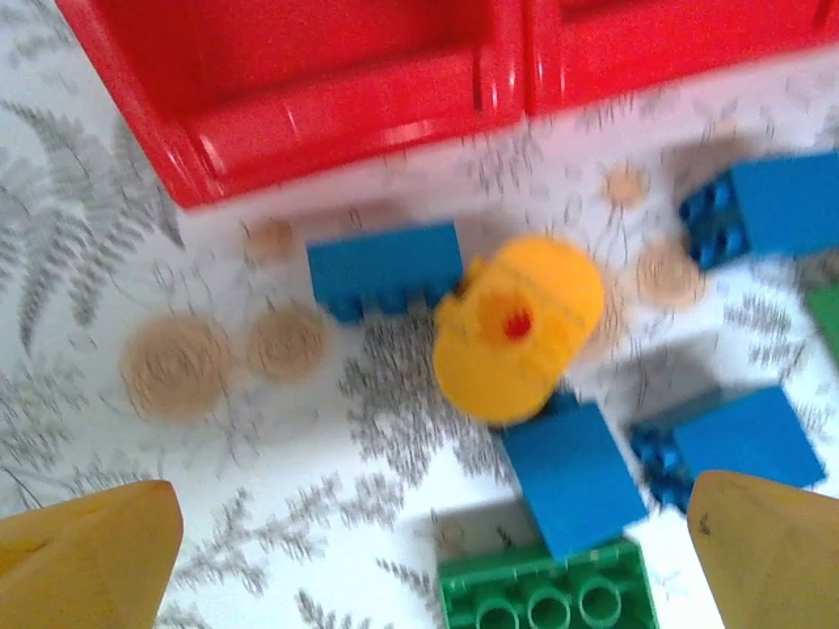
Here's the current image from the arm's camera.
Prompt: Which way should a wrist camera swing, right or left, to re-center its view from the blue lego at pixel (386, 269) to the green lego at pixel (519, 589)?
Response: right

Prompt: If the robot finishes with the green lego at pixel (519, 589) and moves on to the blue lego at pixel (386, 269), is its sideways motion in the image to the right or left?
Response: left

